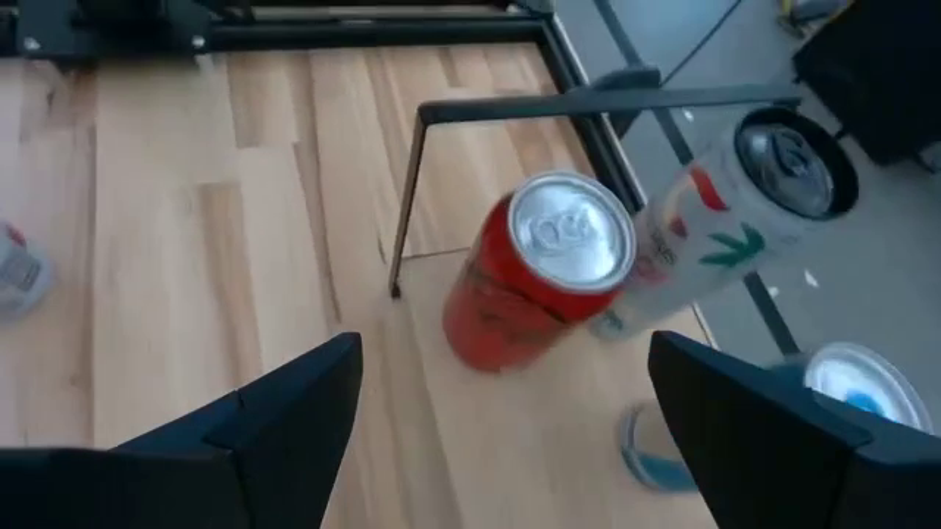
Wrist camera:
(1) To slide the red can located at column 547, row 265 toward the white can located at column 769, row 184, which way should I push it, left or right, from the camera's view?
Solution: right
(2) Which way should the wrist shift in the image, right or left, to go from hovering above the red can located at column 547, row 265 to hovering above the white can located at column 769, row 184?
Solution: right
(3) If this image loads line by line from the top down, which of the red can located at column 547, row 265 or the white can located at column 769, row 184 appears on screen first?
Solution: the white can
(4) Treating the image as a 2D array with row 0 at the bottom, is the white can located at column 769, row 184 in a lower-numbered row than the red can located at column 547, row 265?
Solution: no
